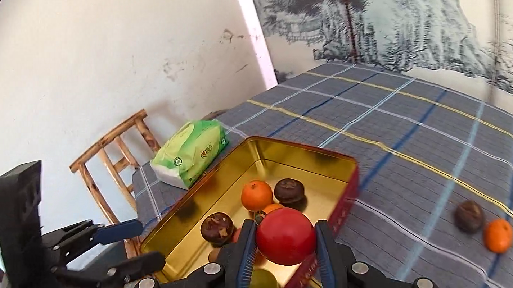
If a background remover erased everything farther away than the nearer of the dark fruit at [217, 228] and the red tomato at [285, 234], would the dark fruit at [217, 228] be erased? yes
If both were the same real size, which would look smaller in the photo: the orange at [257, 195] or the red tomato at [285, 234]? the orange
